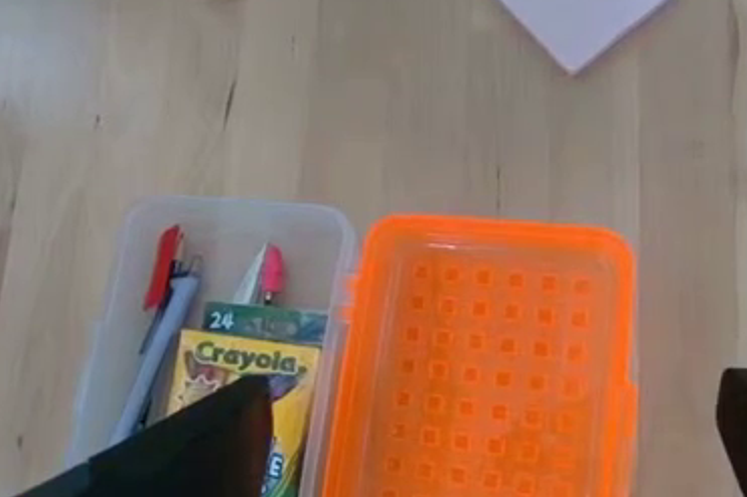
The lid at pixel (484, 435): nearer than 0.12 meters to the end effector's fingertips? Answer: No
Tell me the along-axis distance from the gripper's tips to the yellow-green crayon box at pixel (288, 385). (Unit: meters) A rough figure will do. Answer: 0.19 meters along the approach axis.
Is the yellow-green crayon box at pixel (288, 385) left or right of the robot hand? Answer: It's left for the yellow-green crayon box at pixel (288, 385).
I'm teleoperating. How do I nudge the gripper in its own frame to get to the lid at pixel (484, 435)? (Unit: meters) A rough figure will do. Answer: In the end effector's own frame, reaching the lid at pixel (484, 435) takes a move of 0.01 meters to the right, 0.12 meters down and 0.19 meters forward.
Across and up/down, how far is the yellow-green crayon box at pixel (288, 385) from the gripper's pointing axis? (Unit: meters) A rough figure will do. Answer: In gripper coordinates, pointing the fingers straight at the yellow-green crayon box at pixel (288, 385) calls for a shift of 0.08 meters to the left and 0.10 meters down.
